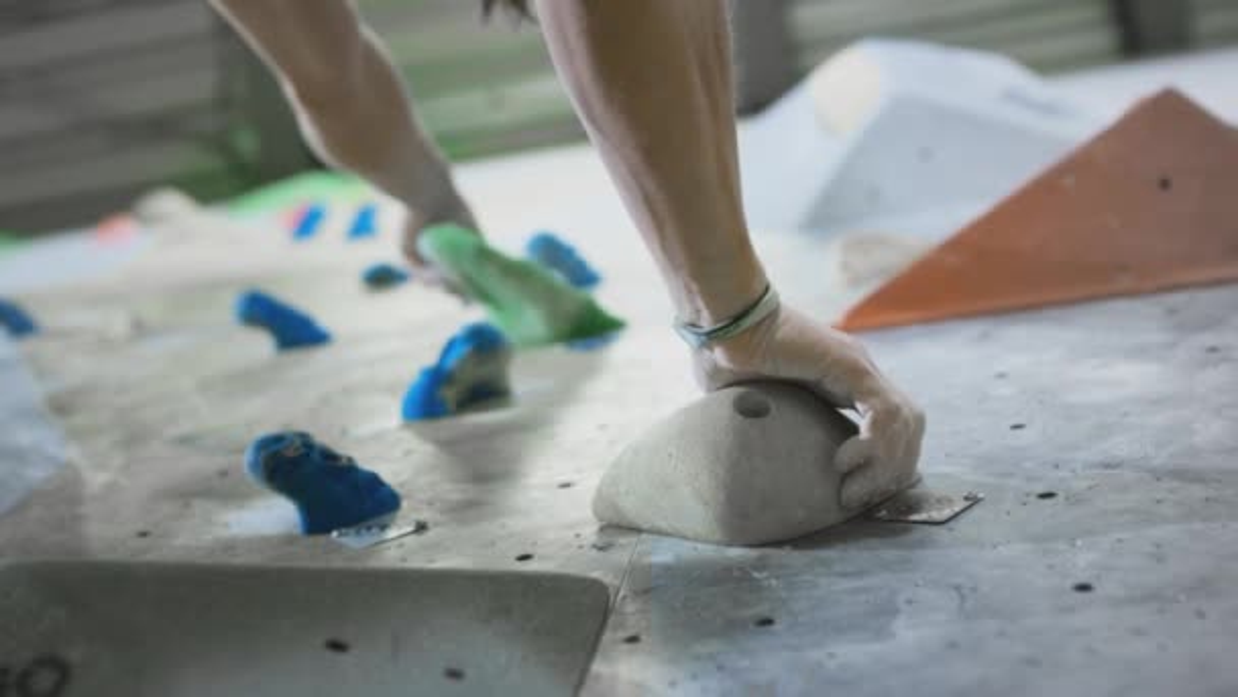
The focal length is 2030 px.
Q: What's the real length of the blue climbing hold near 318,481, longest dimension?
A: 0.11 m
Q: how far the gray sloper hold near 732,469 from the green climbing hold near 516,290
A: 0.67 m
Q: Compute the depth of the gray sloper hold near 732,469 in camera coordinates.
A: 1.27 m
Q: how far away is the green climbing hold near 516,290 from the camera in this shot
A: 1.91 m
